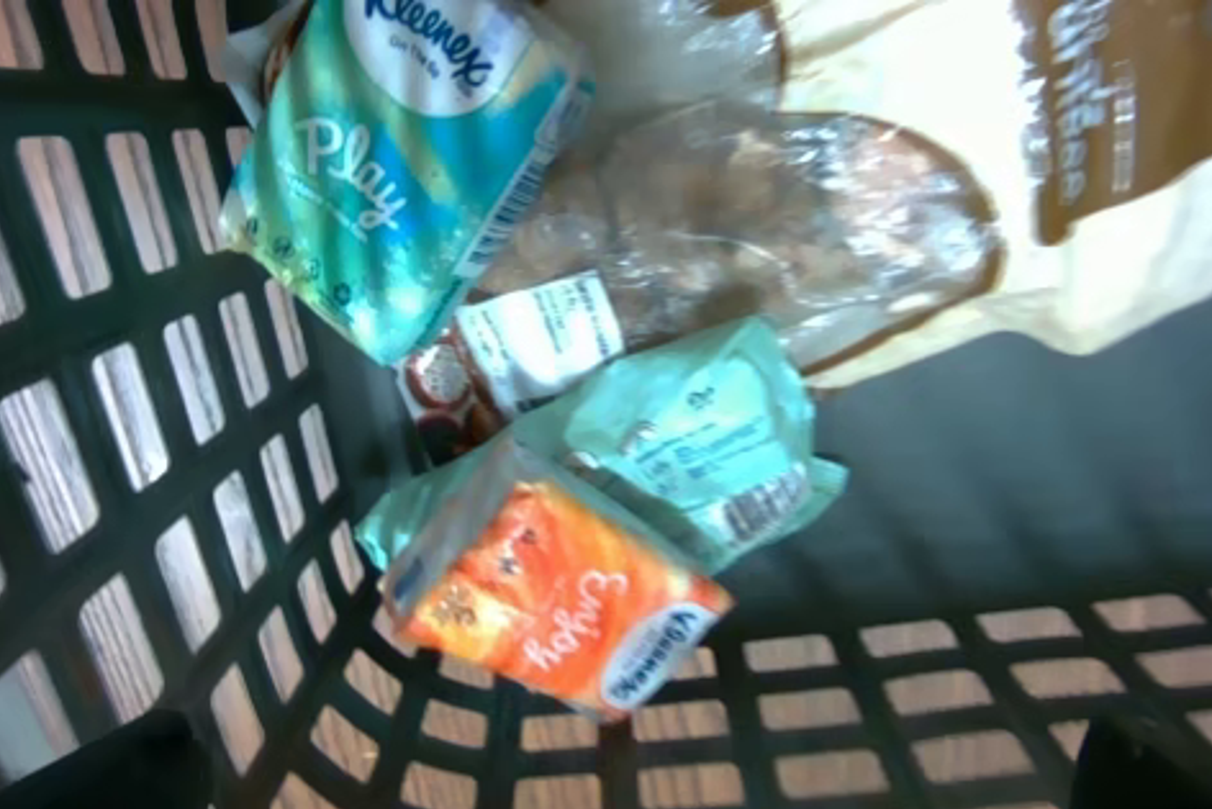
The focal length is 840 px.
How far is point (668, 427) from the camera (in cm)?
21.1
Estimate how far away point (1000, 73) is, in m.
0.183
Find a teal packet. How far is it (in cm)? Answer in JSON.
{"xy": [427, 104], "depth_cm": 16.3}
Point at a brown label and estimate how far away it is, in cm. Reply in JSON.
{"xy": [1141, 80], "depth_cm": 19.0}
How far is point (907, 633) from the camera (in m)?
0.256
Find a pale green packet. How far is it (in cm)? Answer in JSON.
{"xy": [684, 425], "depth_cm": 21.1}
